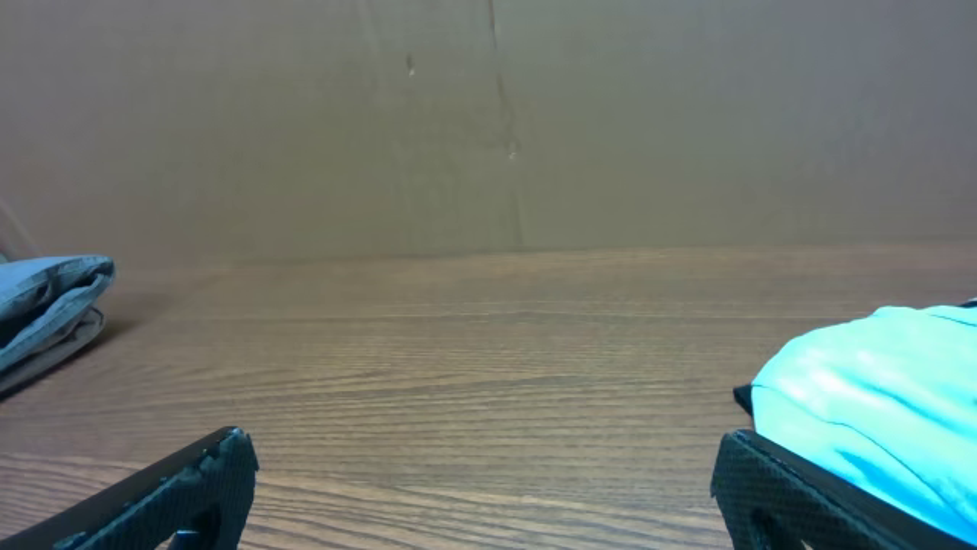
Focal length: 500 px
Camera view: the blue fabric at <866, 388> left or right of the gripper?
Right.

Quick check: fingertips to the blue fabric at <866, 388>, along the approach axis, how far, in millimetres?
179 mm.

